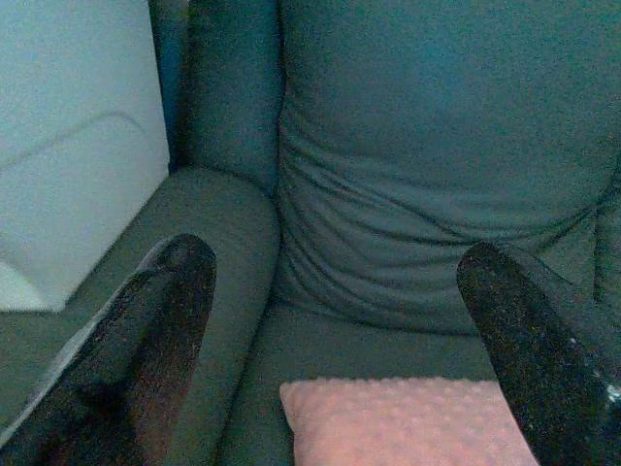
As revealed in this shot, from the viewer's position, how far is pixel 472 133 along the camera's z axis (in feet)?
1.68

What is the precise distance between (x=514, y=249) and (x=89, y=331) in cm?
8.7

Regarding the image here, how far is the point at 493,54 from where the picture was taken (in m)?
0.48

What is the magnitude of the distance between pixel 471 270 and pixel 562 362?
3.5 centimetres

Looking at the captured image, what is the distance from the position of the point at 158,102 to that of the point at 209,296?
0.52 meters

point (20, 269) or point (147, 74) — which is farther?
point (147, 74)

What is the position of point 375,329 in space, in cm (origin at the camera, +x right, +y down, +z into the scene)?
(9.0, 14.4, 57.4)

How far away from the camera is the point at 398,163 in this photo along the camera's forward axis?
1.754ft

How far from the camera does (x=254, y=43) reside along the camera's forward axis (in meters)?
0.59

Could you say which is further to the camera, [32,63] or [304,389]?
[304,389]

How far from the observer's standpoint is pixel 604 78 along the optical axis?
50.2 centimetres

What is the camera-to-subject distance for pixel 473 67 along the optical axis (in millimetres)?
489

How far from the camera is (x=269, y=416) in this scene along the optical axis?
433 millimetres

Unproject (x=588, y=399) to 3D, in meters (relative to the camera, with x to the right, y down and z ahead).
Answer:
(0.041, 0.025, 0.059)

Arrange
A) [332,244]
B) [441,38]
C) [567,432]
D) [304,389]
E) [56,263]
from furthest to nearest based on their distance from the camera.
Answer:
1. [332,244]
2. [441,38]
3. [304,389]
4. [56,263]
5. [567,432]

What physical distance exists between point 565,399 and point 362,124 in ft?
1.63

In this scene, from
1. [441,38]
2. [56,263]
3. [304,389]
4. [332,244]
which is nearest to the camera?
[56,263]

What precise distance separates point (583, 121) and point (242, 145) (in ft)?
1.58

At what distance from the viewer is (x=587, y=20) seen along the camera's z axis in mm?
481

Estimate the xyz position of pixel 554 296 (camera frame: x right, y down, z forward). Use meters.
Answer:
(0.045, 0.012, 0.073)

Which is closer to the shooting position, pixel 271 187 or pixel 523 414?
pixel 523 414

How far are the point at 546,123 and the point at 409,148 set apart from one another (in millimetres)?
179

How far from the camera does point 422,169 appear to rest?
0.53 meters
